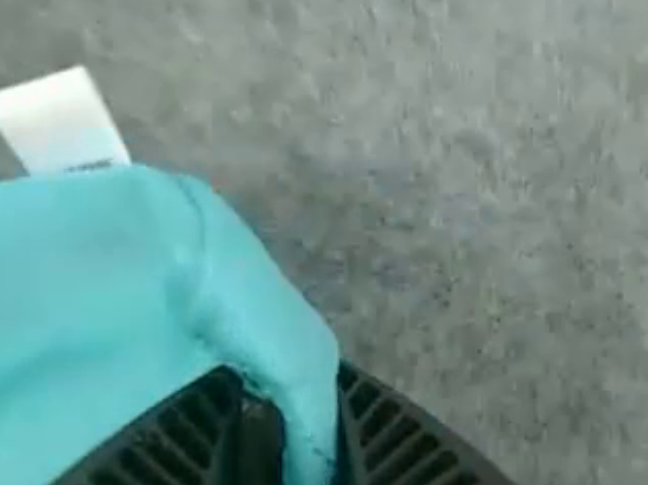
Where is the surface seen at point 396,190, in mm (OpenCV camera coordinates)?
(18, -13, 238)

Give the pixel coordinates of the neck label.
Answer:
[60, 126]

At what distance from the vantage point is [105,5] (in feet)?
0.761

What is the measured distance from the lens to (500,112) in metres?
0.252

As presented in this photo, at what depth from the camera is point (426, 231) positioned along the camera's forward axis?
0.238 metres

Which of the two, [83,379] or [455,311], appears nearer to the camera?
[83,379]

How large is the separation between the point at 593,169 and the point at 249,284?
14.6 centimetres

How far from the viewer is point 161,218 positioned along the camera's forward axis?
0.145 meters

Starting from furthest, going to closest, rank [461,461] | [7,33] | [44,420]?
[7,33] > [44,420] > [461,461]

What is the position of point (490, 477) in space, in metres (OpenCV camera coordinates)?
(0.019, 0.026, 0.105)

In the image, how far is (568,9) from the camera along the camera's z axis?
26.7 centimetres

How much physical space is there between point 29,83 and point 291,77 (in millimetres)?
65

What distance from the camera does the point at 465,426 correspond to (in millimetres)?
227

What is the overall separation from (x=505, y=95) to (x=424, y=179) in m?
0.036

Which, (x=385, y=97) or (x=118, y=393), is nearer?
(x=118, y=393)

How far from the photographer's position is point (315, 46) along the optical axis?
24.3 cm

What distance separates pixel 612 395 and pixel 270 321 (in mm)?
134

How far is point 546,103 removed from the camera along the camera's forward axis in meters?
0.257
